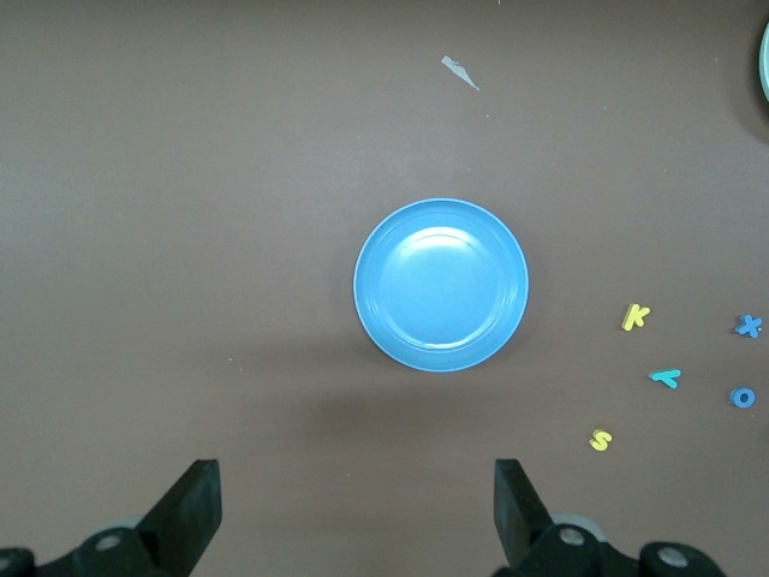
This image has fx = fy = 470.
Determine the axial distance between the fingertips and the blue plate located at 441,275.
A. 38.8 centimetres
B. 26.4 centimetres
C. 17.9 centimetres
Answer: A
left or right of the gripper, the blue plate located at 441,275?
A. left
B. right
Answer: B
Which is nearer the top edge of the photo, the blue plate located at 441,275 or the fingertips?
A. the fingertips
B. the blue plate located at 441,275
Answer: B
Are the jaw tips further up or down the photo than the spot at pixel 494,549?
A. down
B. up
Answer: B
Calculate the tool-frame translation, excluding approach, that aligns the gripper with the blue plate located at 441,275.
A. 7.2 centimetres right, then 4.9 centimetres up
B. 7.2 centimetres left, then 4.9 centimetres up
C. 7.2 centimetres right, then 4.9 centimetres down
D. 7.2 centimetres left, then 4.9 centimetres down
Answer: A
